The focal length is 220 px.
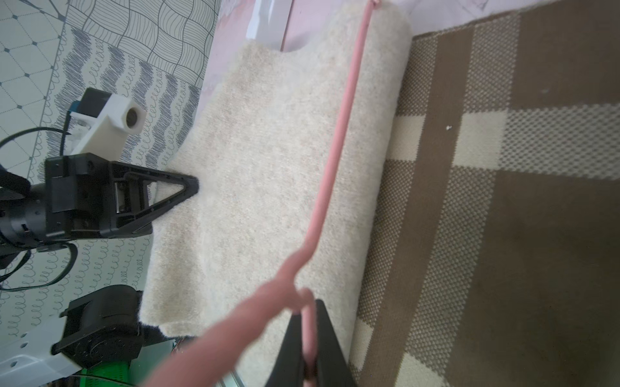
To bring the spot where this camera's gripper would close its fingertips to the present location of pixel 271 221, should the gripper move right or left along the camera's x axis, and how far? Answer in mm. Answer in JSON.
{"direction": "left", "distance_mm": 29}

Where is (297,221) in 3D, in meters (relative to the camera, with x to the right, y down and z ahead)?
(-0.006, 0.021, 0.152)

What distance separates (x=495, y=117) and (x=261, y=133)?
16.9 centimetres

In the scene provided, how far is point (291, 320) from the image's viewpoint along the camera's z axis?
8.0 cm

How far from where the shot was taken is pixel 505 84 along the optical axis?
0.124 m

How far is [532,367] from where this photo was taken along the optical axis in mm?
100

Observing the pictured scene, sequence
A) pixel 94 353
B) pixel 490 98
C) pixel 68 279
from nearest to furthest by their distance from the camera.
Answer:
pixel 490 98, pixel 94 353, pixel 68 279

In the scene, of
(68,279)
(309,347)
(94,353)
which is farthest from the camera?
(68,279)

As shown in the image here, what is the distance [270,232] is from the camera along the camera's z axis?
0.169m

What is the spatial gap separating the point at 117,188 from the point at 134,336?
238 mm

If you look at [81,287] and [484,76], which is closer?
[484,76]

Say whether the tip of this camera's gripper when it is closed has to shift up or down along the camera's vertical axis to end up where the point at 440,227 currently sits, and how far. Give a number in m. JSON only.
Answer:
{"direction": "up", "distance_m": 0.029}

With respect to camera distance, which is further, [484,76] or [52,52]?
[52,52]

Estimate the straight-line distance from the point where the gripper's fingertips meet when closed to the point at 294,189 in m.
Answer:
0.080

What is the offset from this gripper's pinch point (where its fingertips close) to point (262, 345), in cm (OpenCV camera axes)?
(-3.4, 5.8, 6.6)

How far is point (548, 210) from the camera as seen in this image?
104 mm

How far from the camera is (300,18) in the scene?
295 millimetres

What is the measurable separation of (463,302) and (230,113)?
243 millimetres

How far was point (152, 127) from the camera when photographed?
562mm

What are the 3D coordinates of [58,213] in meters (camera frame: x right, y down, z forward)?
(-0.202, 0.018, 0.175)

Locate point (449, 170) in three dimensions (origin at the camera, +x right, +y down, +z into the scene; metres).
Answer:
(0.089, -0.011, 0.136)

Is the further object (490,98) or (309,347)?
(490,98)

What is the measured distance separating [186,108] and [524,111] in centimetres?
69.0

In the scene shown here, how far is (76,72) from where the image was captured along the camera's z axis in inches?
17.97

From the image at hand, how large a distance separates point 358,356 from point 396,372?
0.028 m

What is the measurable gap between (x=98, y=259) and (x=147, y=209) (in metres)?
0.507

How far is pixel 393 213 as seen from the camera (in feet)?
0.507
